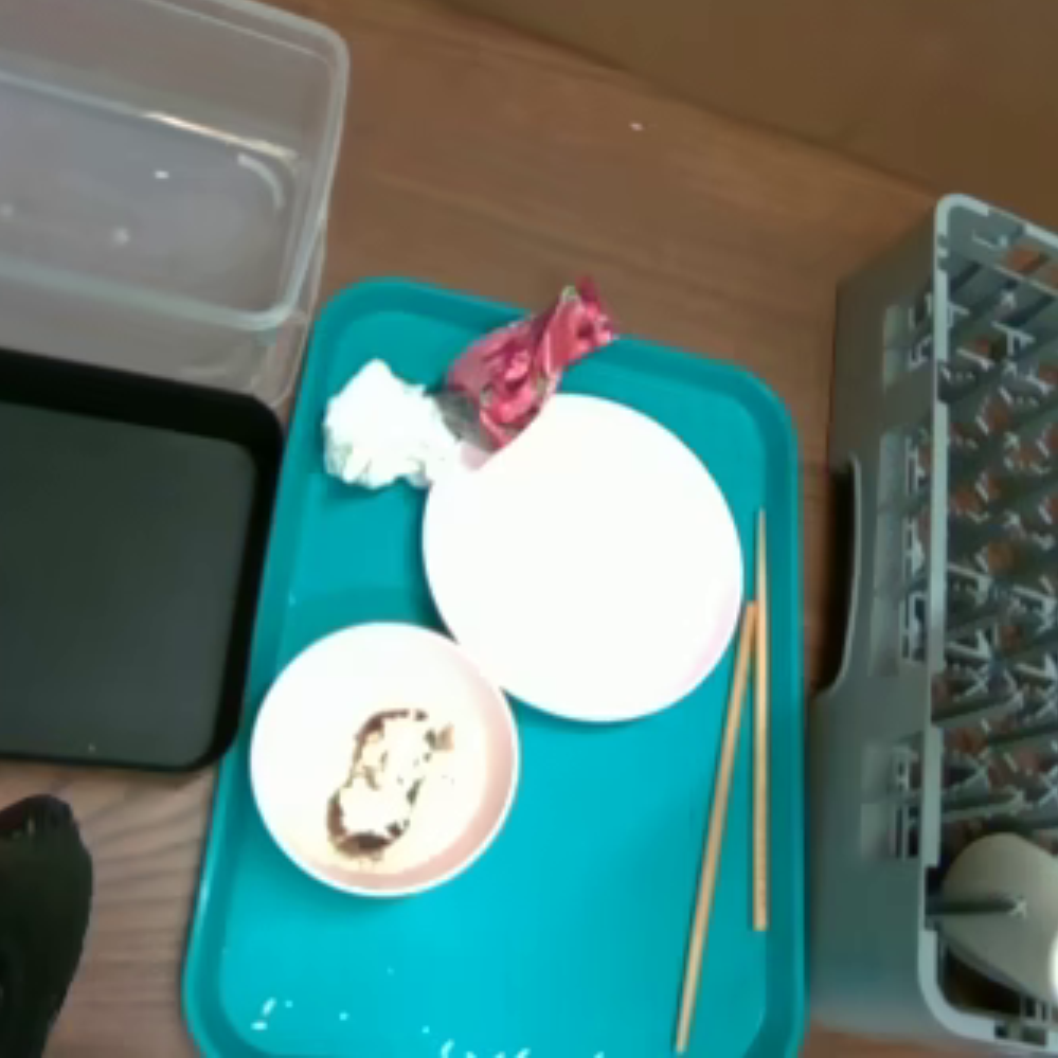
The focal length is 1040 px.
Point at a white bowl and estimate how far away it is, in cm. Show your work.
Pixel: (379, 665)
Edges: (384, 624), (384, 894)
Apparent size = 894 - 624 = 270 px
Real size ≈ 12.1 cm
Depth = focal length · real size / apparent size = 1040 · 12.1 / 270 = 46.6 cm
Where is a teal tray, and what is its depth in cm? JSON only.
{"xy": [513, 964], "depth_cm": 49.3}
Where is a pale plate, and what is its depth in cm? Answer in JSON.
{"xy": [586, 551], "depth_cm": 58.6}
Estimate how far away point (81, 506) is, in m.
0.50
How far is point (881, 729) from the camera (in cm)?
55.0
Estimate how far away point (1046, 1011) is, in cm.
52.2
